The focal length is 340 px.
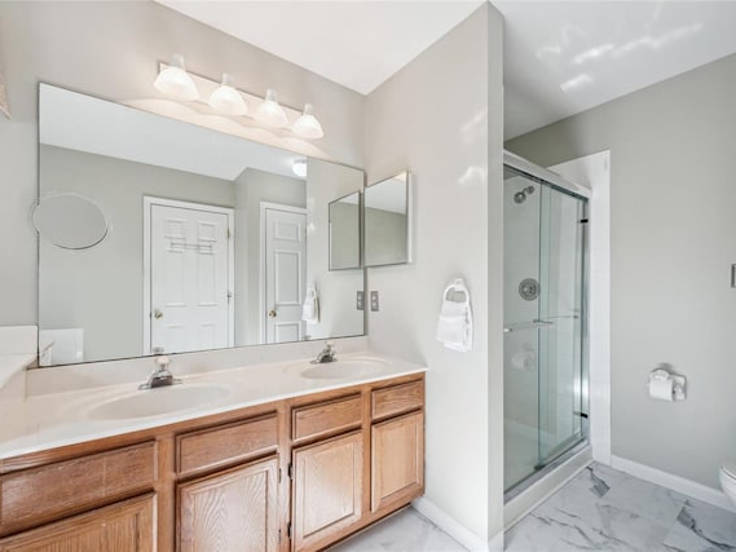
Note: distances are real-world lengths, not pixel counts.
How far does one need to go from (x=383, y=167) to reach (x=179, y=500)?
6.24 ft

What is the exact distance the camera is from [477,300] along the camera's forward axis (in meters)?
1.58

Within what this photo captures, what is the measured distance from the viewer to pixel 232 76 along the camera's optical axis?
183 centimetres

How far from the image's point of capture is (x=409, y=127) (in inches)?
78.1

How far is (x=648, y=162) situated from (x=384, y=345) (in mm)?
2071

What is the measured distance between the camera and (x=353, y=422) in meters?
1.57

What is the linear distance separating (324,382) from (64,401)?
36.9 inches

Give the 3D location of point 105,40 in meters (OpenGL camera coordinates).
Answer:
(-1.11, 1.00, -1.52)

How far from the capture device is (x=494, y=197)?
61.8 inches

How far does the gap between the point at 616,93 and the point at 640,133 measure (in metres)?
0.33

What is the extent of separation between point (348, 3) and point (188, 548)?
2.30 m

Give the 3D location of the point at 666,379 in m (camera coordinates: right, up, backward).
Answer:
(1.78, -0.61, -1.95)

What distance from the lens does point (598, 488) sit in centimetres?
202

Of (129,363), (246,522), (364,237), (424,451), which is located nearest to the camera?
(246,522)

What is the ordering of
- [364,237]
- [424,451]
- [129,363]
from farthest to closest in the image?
[364,237] > [424,451] > [129,363]

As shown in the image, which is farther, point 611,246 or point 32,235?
point 611,246

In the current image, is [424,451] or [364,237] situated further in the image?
[364,237]

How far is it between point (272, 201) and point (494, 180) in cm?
120

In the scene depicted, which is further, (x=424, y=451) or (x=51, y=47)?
(x=424, y=451)

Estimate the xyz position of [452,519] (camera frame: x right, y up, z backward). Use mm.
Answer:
(421, -1203, -1676)

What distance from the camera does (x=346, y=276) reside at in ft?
7.36

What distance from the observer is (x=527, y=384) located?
2.18 meters

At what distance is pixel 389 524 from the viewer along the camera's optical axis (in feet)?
5.76
